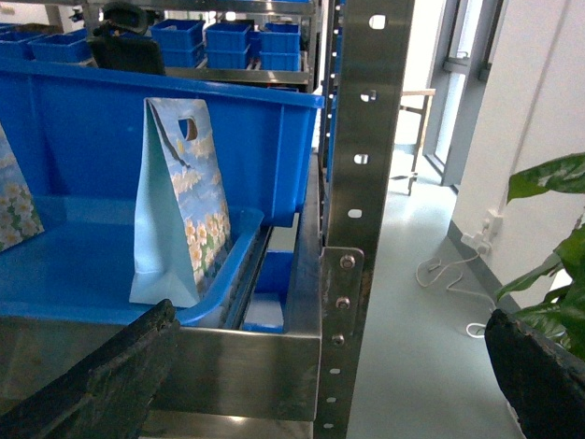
does the plant sit closer to the lens than pixel column 208, row 276 does
Answer yes or no.

no

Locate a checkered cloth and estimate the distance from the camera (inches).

checkered cloth not found

